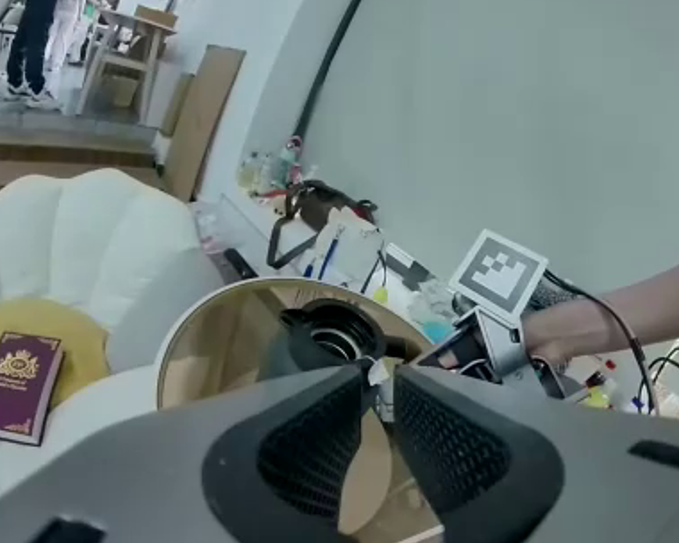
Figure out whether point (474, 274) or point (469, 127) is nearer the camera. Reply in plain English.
Point (474, 274), I think.
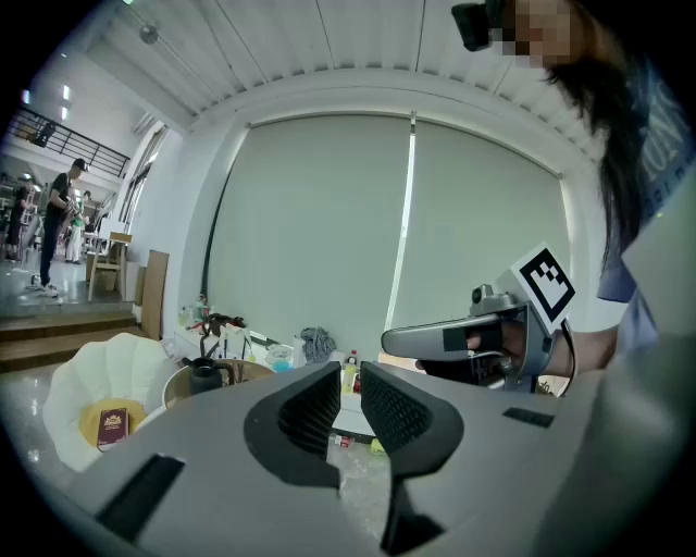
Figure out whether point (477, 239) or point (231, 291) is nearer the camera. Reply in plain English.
Point (477, 239), I think.
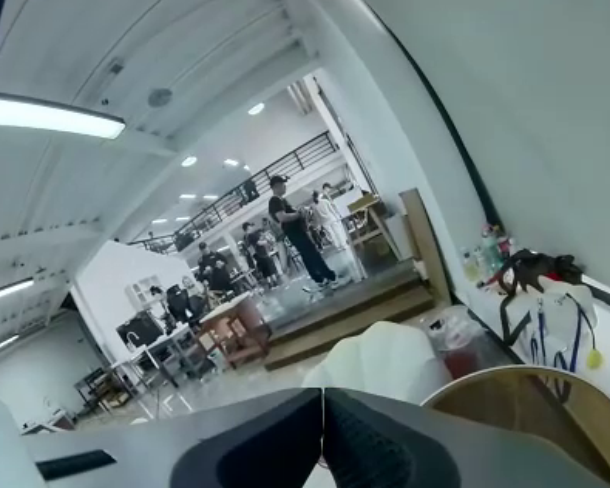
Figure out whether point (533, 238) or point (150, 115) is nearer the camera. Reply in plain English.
Point (533, 238), I think.
